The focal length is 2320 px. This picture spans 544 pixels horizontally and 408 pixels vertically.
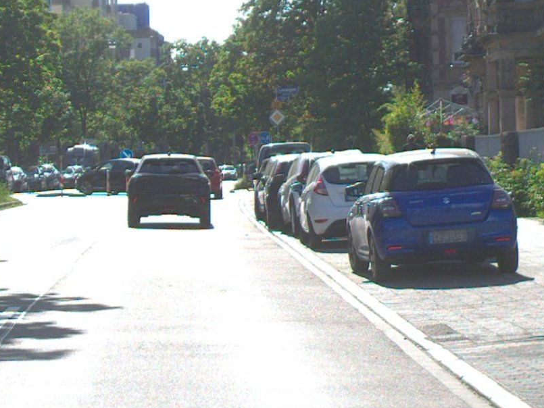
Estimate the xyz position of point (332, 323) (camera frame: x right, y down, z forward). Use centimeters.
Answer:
(56, 109, 2126)

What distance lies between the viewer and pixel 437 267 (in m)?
29.7

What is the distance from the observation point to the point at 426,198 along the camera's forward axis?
88.9 ft

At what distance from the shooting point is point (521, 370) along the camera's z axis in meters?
16.4

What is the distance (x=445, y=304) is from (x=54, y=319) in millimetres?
4459

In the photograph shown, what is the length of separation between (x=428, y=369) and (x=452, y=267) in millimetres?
12727

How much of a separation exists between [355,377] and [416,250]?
11041mm

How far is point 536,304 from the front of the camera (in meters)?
23.0

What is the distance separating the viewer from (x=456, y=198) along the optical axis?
27.1 m

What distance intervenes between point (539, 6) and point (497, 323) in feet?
140

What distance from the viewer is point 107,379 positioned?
616 inches

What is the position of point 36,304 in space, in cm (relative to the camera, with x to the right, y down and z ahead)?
(-234, 100, 2297)

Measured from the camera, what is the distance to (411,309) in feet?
75.6

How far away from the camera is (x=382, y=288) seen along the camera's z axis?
26086 mm

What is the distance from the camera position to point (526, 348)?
1825 cm

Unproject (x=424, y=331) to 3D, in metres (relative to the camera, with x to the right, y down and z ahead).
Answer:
(1.32, 1.10, 20.21)
